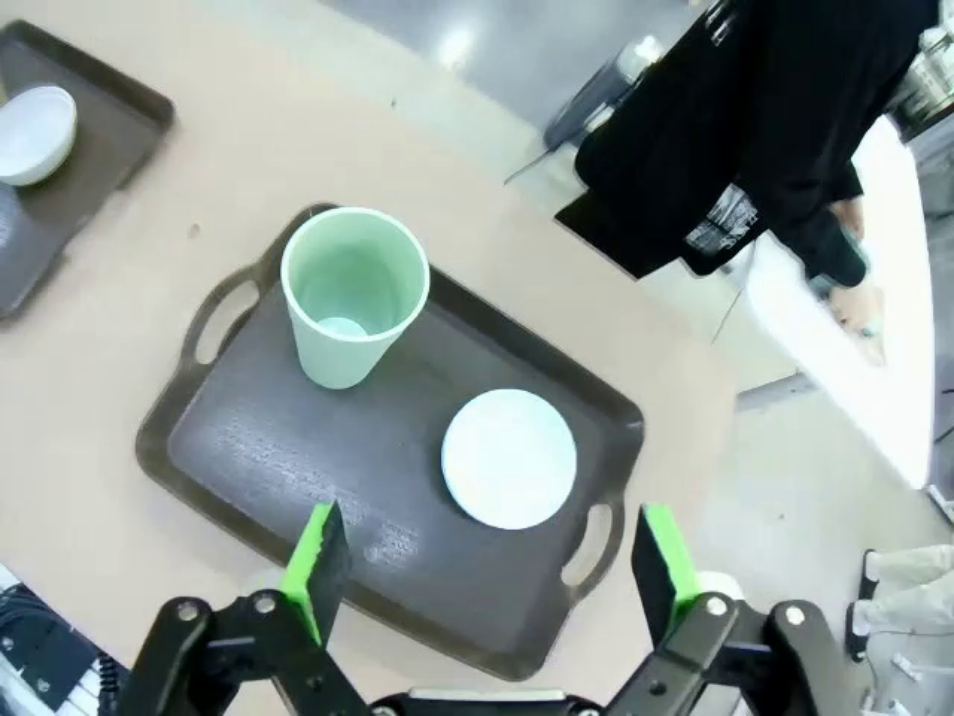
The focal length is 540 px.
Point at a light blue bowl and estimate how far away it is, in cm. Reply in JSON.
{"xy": [507, 458], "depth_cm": 43.2}
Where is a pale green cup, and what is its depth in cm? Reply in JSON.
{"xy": [355, 296], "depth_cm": 41.8}
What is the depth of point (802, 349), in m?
0.69
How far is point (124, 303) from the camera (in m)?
0.40
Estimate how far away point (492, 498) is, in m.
0.41
